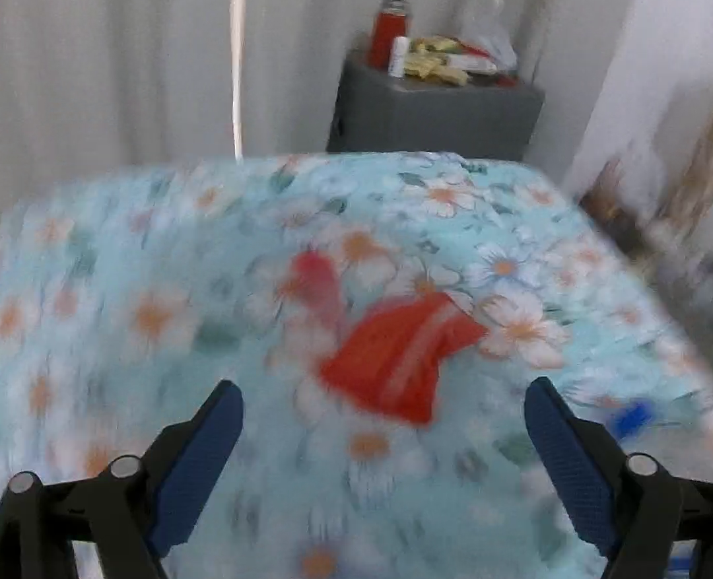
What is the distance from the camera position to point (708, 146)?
36.60 inches

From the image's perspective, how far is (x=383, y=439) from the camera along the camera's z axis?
0.201 metres

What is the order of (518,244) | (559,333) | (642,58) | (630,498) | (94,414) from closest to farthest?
(630,498), (94,414), (559,333), (518,244), (642,58)

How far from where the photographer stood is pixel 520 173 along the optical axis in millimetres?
440

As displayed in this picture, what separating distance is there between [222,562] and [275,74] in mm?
977

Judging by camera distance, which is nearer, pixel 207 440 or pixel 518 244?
pixel 207 440

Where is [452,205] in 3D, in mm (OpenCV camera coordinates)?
(84, -74, 346)

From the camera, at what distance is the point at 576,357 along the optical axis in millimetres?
245

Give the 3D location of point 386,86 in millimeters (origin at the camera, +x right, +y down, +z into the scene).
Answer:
(62, -460, 839)

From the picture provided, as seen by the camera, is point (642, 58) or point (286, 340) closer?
point (286, 340)

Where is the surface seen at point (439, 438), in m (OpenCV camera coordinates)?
(0.043, 0.079, 0.202)

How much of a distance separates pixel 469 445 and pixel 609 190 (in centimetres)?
141.1

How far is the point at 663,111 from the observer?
1.130 metres

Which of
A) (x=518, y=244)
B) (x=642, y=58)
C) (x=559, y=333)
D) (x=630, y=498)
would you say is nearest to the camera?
(x=630, y=498)

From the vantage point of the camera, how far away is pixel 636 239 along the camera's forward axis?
3.538 ft

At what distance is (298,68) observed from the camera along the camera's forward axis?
89.0 centimetres

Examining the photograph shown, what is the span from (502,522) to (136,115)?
1.038 metres

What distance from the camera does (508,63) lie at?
3.384ft

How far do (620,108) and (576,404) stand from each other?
1.277 m

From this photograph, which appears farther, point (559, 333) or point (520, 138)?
point (520, 138)

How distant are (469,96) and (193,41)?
0.666m

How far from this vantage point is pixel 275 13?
75.7cm

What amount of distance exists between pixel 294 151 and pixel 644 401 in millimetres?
1017
